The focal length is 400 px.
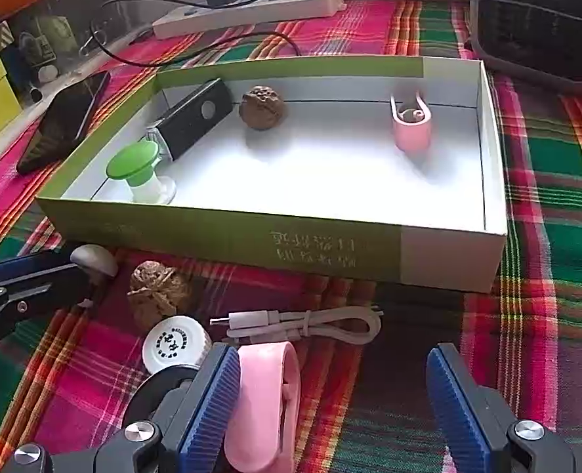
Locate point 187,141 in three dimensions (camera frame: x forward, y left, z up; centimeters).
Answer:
(25.9, 6.9, 6.3)

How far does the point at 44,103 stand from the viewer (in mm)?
456

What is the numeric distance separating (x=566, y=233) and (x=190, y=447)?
0.18 m

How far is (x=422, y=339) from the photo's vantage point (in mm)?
142

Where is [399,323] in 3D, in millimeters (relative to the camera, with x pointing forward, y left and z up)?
(148, -41, -33)

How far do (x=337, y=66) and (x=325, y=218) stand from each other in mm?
147

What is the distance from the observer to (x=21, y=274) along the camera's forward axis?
184 mm

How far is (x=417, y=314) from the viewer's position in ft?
0.49

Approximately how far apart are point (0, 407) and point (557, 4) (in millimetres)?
410

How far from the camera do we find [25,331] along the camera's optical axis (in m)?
0.18

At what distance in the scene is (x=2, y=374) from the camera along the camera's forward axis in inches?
6.63

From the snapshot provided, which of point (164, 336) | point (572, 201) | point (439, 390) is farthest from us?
point (572, 201)

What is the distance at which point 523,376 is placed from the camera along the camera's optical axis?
0.12 meters

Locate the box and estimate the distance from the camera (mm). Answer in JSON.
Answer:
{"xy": [266, 243], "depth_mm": 165}

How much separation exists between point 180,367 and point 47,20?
60.7cm

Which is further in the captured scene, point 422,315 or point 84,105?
point 84,105

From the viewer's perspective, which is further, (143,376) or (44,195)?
(44,195)

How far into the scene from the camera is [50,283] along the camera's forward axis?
0.16 metres
